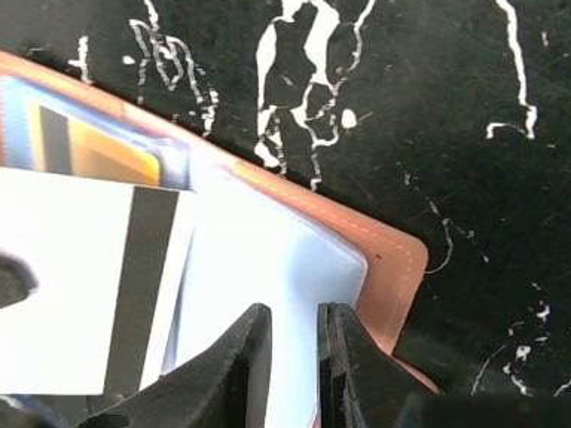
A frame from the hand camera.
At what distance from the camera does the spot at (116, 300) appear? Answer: It's roughly 18.3 cm from the lens.
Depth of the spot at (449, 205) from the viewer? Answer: Its depth is about 13.8 cm.
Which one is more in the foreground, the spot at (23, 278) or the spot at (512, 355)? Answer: The spot at (512, 355), it seems.
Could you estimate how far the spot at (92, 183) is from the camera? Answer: The depth is 16.2 cm.
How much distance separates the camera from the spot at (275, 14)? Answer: I'd estimate 14.3 cm.
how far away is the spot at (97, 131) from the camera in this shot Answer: Somewhere near 17.9 cm.
